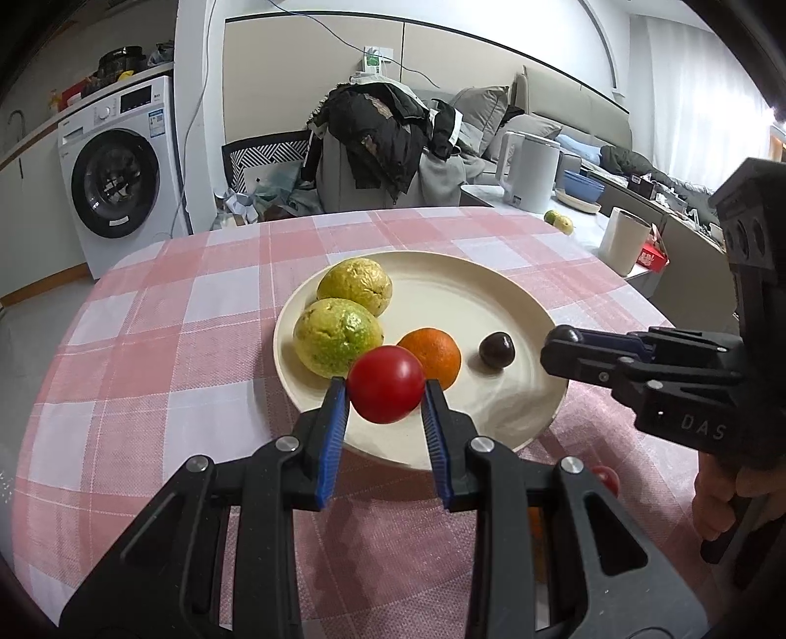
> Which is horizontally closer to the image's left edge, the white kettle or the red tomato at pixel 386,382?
The red tomato
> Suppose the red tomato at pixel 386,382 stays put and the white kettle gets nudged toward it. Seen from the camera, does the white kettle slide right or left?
Left
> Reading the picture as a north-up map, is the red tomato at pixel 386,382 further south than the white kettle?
Yes
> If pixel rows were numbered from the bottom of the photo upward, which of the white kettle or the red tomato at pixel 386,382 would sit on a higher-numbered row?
The white kettle
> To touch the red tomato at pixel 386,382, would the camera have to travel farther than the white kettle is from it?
No
